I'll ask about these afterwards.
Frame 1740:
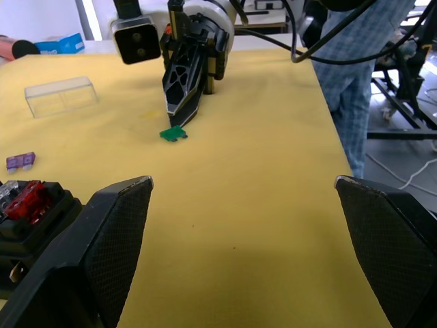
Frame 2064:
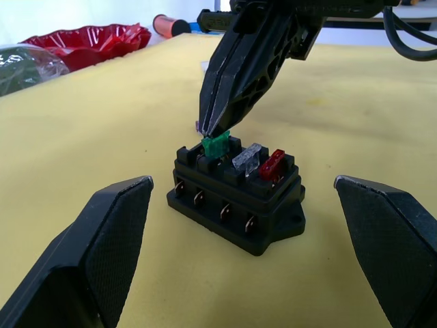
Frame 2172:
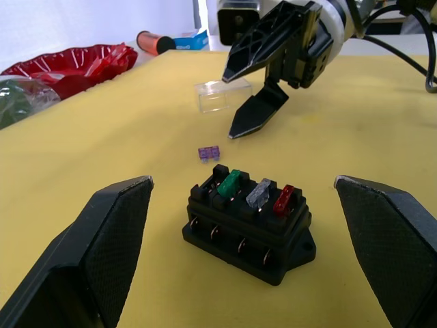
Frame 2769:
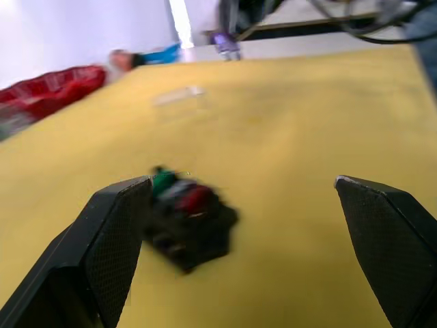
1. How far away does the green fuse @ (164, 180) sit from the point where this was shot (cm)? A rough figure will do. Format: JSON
{"value_cm": 17}
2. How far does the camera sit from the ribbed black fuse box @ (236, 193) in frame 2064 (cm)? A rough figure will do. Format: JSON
{"value_cm": 13}
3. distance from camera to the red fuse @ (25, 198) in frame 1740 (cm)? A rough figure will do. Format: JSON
{"value_cm": 11}
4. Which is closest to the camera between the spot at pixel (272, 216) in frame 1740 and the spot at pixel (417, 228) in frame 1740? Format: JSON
{"value": "spot at pixel (417, 228) in frame 1740"}
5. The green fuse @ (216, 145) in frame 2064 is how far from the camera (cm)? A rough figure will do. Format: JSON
{"value_cm": 14}
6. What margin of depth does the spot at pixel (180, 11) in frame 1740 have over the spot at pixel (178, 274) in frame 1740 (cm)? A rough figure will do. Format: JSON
{"value_cm": 11}
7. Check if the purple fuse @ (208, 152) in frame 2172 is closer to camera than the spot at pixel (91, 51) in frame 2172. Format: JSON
{"value": true}
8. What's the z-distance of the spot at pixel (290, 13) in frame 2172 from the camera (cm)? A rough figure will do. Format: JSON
{"value_cm": 20}
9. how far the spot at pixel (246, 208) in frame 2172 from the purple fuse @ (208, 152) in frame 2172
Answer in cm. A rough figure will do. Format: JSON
{"value_cm": 11}
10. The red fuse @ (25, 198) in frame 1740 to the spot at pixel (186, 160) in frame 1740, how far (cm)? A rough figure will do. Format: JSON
{"value_cm": 10}
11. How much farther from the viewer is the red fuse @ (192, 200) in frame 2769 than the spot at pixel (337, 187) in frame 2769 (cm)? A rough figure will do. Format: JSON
{"value_cm": 5}
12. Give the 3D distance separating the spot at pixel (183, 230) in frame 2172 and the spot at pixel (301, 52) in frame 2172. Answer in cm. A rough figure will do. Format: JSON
{"value_cm": 17}
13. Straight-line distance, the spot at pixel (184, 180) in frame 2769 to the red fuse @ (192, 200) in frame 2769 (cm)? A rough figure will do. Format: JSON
{"value_cm": 2}
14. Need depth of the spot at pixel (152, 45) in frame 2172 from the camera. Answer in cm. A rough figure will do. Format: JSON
{"value_cm": 63}
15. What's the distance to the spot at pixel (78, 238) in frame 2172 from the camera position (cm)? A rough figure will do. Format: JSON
{"value_cm": 6}
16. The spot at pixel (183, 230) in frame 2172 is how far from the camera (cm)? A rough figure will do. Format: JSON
{"value_cm": 17}
